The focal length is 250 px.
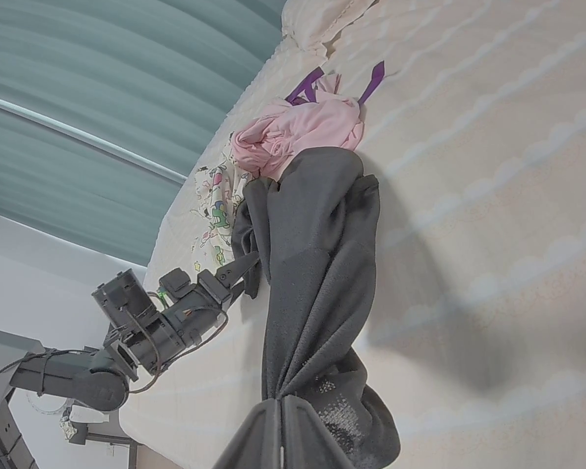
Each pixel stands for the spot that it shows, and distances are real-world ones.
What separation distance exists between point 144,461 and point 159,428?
2.489 meters

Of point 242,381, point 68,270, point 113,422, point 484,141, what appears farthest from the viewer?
point 68,270

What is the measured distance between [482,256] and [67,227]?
3.263 meters

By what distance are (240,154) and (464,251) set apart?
389mm

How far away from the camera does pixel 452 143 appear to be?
219 millimetres

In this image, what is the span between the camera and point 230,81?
1.437 m

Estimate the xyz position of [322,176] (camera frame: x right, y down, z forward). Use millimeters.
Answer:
(27, -53, 234)

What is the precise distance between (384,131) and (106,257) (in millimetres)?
3246

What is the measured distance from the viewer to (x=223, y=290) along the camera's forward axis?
30.7 centimetres

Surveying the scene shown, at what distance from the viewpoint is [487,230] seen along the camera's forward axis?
167 mm

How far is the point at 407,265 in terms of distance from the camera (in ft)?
0.690

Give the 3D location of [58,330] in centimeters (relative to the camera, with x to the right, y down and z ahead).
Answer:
(-258.6, 97.6, 198.9)

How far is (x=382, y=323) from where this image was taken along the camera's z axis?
0.675 ft

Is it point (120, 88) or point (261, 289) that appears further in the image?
point (120, 88)

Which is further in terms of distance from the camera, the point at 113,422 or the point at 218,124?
the point at 113,422

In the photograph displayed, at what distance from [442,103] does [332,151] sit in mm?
133

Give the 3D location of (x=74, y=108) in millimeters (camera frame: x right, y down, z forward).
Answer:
(-1474, -930, 1327)

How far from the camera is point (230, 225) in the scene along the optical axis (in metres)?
0.454

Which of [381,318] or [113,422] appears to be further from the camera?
[113,422]

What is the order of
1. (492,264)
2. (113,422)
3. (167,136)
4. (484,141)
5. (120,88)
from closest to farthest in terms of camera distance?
1. (492,264)
2. (484,141)
3. (120,88)
4. (167,136)
5. (113,422)

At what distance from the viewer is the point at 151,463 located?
64.31 inches

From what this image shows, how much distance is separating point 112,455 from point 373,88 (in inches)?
135.25

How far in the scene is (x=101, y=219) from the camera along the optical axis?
2.171 metres
